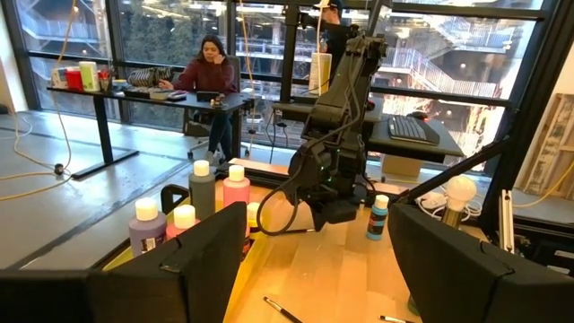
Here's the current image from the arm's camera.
fingertips to the white cap at (146,205) = 35 centimeters
